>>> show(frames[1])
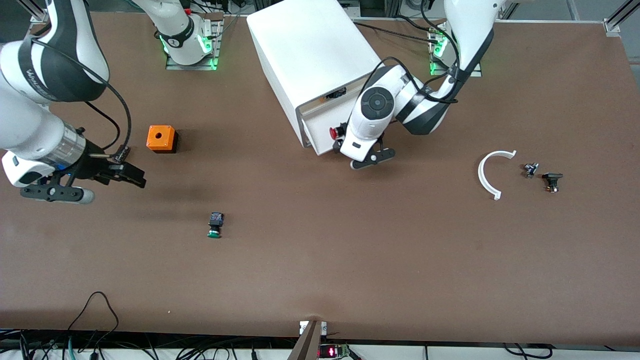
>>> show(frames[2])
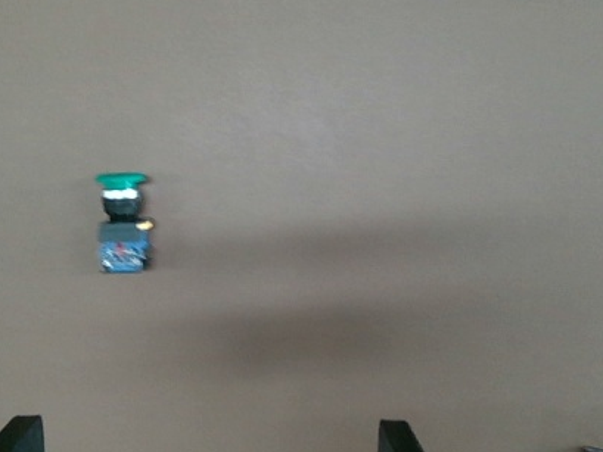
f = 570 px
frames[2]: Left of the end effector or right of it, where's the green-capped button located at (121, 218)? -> left
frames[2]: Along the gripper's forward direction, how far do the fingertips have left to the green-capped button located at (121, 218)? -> 291 millimetres
